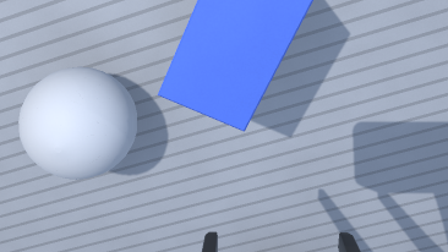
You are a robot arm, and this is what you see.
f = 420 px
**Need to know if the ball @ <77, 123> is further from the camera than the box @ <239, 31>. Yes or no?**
Yes.

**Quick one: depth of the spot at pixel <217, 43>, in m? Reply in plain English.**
The spot at pixel <217, 43> is at a depth of 0.153 metres.

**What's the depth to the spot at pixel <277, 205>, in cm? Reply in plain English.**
Seen from the camera, the spot at pixel <277, 205> lies at a depth of 27.4 centimetres.

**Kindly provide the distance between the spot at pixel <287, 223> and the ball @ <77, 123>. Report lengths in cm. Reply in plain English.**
The straight-line distance between the spot at pixel <287, 223> and the ball @ <77, 123> is 15.3 centimetres.

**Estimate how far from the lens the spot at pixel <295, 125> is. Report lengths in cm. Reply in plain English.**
In camera coordinates, the spot at pixel <295, 125> has a depth of 24.9 centimetres.

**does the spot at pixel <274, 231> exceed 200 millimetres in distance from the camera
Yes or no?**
Yes.

